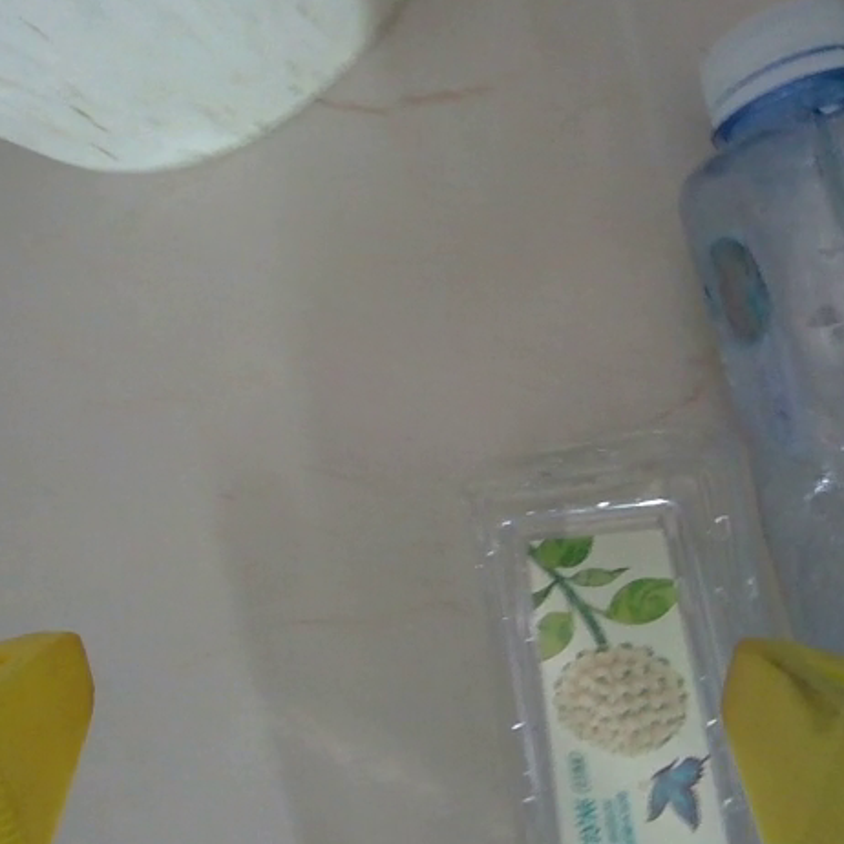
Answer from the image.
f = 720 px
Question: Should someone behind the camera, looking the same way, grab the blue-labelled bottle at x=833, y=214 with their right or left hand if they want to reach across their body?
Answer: left

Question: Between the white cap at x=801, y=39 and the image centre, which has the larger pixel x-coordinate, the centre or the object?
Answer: the object

